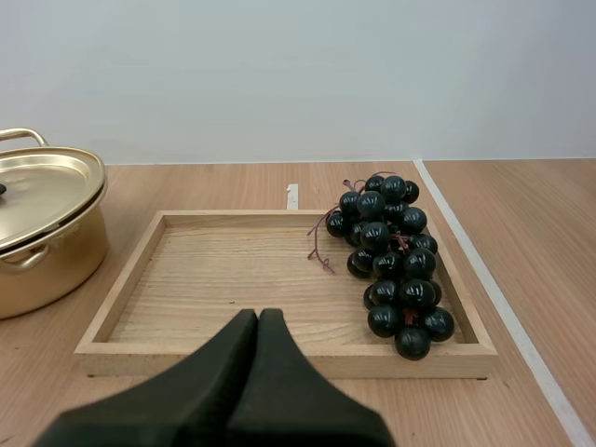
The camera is 8.5 in above the table.
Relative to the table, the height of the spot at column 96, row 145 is 1.1 in.
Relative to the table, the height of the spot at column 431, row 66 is 4.7 in.
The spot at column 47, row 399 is 0.0 in above the table.
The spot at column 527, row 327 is 0.0 in above the table.
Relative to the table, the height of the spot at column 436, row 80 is 4.1 in.
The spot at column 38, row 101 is 3.4 in above the table.
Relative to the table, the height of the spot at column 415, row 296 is 2.0 in.
